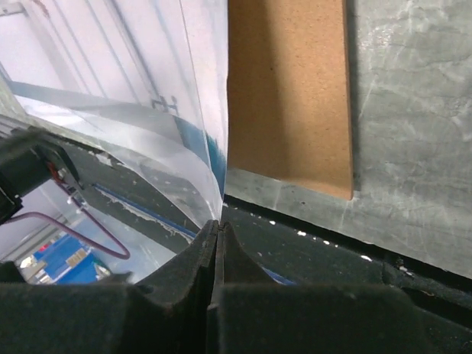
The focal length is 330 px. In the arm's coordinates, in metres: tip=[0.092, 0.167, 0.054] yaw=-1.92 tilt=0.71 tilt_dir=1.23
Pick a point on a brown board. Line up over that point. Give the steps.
Brown board: pixel (289, 144)
Spot straight below the gripper: (274, 170)
Error right in the picture ≈ 0.007 m
Error up in the picture ≈ 0.022 m
Picture right, in the arm's axes = (cos(yaw), sin(yaw)) = (cos(-1.92), sin(-1.92)) = (-0.342, -0.940)
Picture up, in the arm's axes = (-sin(yaw), cos(yaw)) = (0.940, -0.342)
Move = error right × picture right + error up × picture up = 0.007 × (-0.342, -0.940) + 0.022 × (0.940, -0.342) = (0.018, -0.014) m
Goal = tip + move = (0.092, 0.167) + (0.018, -0.014) = (0.110, 0.153) m
Length of the move = √(0.018² + (-0.014)²) = 0.023 m
Lined up before moving (within 0.02 m)? 0.023 ≥ 0.02, so no
